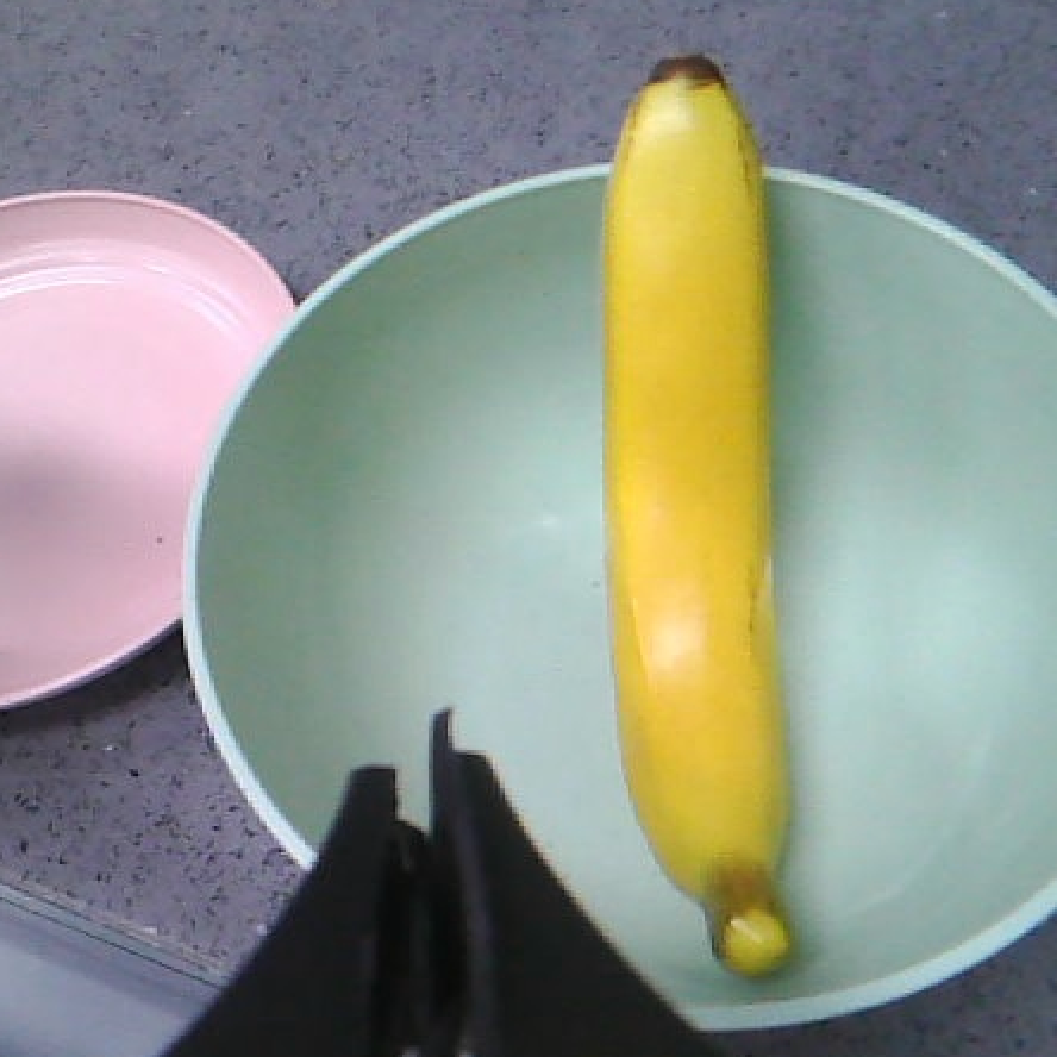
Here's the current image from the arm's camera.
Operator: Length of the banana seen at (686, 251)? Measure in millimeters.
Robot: 183 mm
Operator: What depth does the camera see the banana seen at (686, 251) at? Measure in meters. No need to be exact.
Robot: 0.26 m
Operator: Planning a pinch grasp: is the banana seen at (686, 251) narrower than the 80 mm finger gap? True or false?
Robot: True
